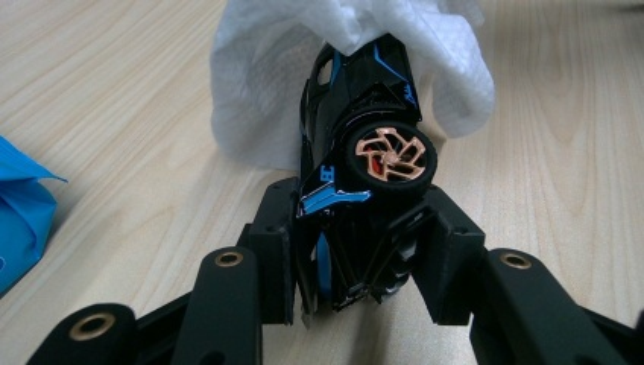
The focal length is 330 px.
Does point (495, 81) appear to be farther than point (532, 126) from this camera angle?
Yes

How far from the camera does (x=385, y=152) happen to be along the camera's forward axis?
0.069 m

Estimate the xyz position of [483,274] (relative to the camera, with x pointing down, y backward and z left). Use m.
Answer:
(0.019, -0.068, -0.034)

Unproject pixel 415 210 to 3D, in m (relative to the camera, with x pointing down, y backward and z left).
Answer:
(0.006, -0.075, -0.021)

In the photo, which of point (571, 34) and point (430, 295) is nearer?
point (430, 295)

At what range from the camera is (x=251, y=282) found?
0.062 m

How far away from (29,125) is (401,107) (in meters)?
0.205

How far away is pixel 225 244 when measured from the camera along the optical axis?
13.6 centimetres

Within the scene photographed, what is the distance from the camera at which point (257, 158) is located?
6.16 inches

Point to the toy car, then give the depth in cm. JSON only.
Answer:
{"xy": [365, 160], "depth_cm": 7.0}

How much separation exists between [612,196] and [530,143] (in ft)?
0.133

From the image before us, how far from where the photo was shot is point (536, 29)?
0.225 metres

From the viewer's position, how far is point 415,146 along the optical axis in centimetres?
7.1

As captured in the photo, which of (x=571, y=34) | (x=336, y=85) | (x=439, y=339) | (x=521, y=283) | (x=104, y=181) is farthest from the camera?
(x=571, y=34)

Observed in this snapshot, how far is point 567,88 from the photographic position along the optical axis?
0.620ft

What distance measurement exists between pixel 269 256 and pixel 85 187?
13.0cm

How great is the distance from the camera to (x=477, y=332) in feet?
0.232

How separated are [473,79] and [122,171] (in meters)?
0.158
